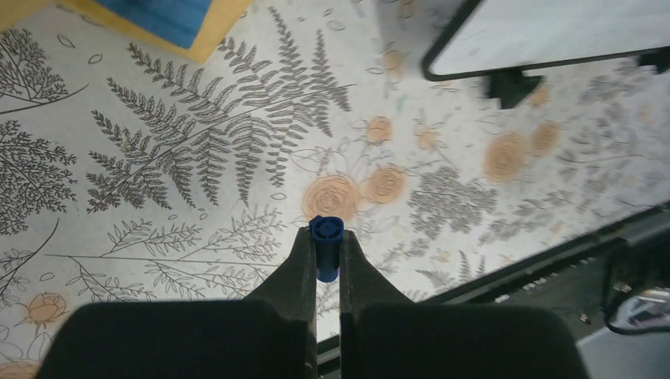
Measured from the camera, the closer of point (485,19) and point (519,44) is point (485,19).
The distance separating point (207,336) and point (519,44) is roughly 21.3 centimetres.
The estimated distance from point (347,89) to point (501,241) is 19.9 centimetres.
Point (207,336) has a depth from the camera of 3.1 centimetres.
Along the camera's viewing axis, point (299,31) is 18.6 centimetres out.
